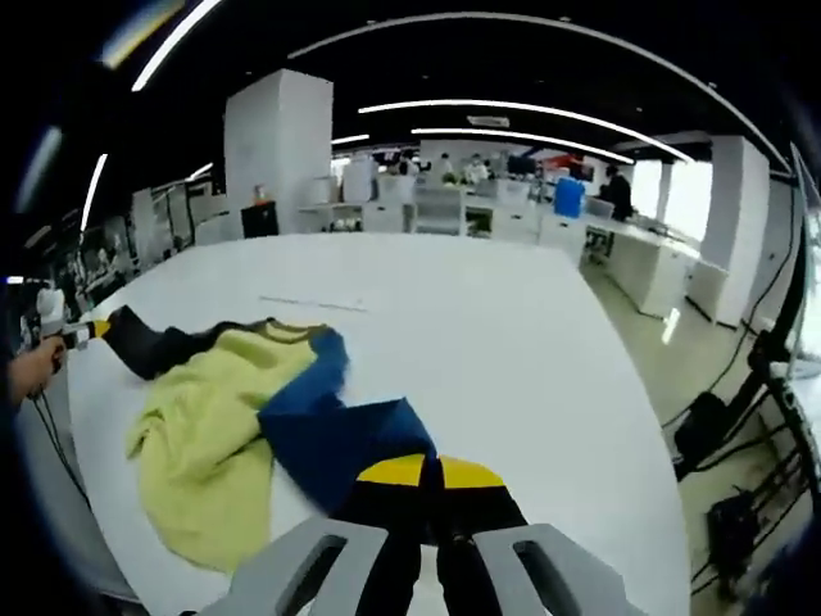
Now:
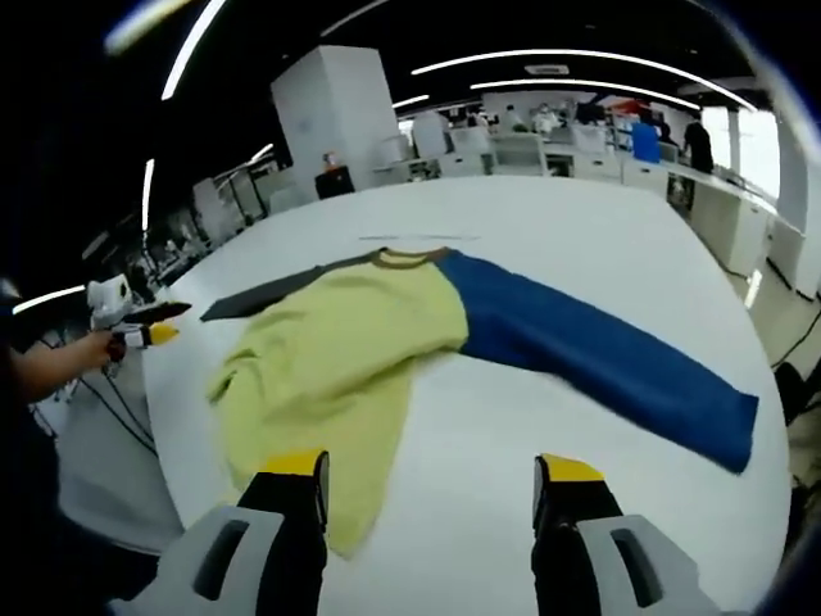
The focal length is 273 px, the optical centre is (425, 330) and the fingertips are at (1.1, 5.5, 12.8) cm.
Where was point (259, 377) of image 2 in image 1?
[166, 440]
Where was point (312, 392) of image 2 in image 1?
[203, 456]
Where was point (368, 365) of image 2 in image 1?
[245, 434]
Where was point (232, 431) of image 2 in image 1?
[148, 490]
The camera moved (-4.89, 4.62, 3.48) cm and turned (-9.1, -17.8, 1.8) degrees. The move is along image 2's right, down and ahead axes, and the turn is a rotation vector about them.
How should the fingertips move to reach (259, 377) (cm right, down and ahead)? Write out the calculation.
Same point in image 1: (166, 440)
Lens distortion: too large to triangulate
Depth ~ 25.6 cm
Right of the camera ~ -18.2 cm
Down from the camera ~ 5.2 cm
From the fingertips = (right, down, depth) - fingertips = (-18.2, 5.2, 25.6) - (1.1, 5.5, 12.8) = (-19.3, -0.3, 12.8) cm
Between the fingers? no
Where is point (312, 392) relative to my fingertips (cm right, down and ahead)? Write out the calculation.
Same point in image 1: (203, 456)
Lens distortion: too large to triangulate
Depth ~ 23.4 cm
Right of the camera ~ -10.6 cm
Down from the camera ~ 5.7 cm
From the fingertips = (right, down, depth) - fingertips = (-10.6, 5.7, 23.4) - (1.1, 5.5, 12.8) = (-11.7, 0.2, 10.6) cm
Between the fingers? no
